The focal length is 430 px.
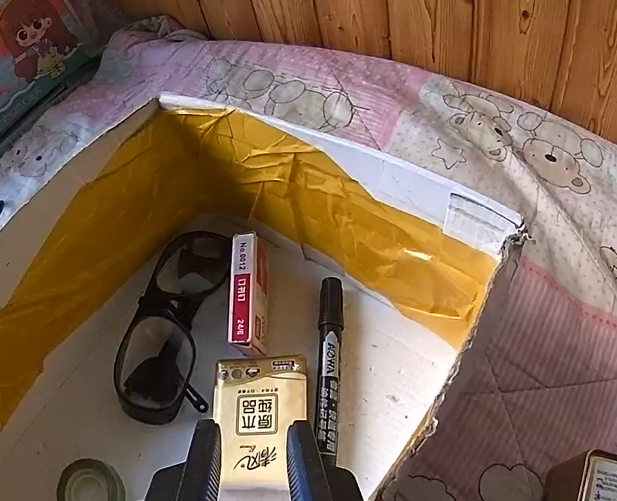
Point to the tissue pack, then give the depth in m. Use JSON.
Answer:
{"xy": [258, 421], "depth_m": 0.208}

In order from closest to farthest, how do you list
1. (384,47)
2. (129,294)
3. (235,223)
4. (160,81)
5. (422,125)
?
1. (129,294)
2. (235,223)
3. (422,125)
4. (384,47)
5. (160,81)

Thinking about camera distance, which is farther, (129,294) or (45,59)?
(45,59)

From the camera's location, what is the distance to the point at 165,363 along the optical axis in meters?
0.254

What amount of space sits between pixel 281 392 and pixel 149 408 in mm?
83

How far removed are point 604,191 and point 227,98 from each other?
383 millimetres

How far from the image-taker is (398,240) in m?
0.216

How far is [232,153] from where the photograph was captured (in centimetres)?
25.1

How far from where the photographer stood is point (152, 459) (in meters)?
0.223

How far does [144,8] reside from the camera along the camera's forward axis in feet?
1.837

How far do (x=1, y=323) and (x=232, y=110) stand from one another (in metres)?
0.187

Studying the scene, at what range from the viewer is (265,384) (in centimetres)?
22.1

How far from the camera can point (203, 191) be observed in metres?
0.306

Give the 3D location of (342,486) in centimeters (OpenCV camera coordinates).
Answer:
(0.9, 5.2, 8.4)

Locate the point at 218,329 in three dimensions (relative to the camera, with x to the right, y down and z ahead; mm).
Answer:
(-59, 51, 269)

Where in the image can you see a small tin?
(598, 500)

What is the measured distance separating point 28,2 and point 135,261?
55.0cm

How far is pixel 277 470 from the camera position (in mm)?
192

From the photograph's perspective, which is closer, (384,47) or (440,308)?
(440,308)
